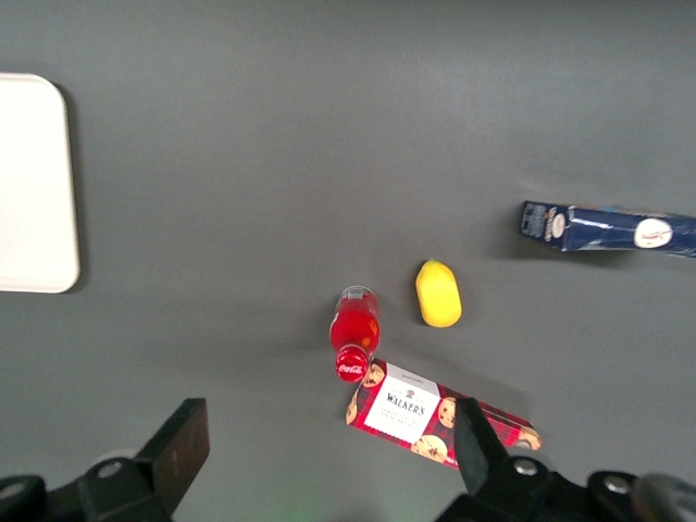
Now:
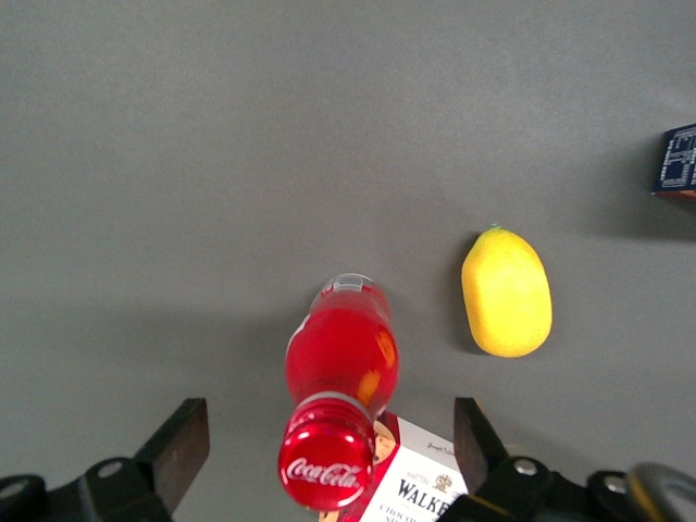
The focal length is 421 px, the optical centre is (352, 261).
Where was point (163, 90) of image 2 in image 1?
[251, 204]
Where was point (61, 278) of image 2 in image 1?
[201, 301]
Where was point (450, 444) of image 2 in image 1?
[415, 375]
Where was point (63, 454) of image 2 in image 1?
[205, 393]
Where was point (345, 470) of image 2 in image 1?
[353, 373]
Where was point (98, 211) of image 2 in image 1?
[219, 266]
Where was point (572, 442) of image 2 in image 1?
[475, 374]
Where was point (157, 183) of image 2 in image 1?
[249, 250]
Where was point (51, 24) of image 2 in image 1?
[193, 174]
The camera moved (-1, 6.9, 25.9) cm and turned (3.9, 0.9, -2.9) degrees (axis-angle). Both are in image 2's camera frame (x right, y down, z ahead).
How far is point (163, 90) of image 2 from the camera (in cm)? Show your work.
Same point in image 1: (251, 204)
Lens distortion: small
Corrected for the turn = (251, 204) rotated by (-3.9, -0.9, 2.9) degrees = (247, 228)
Shift in y = 228 - 90 = 138 px
Pixels from centre = 228 - 261 = -33 px
Depth = (focal length * move down - pixels from centre * move ahead) / shift = (421 * 6.9 - (-33) * 25.9) / 138 = (2904.9 - (-854.7)) / 138 = 3759.6 / 138 = 27.2 cm
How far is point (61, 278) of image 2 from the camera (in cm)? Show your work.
Same point in image 1: (201, 301)
Lens distortion: small
Corrected for the turn = (201, 301) rotated by (-3.9, -0.9, 2.9) degrees = (190, 322)
Shift in x = 190 - 61 = 129 px
Pixels from centre = 190 - 352 = -162 px
Depth = (focal length * move right - pixels from centre * move ahead) / shift = (421 * (-1) - (-162) * 25.9) / 129 = (-421 - (-4195.8)) / 129 = 3774.8 / 129 = 29.3 cm
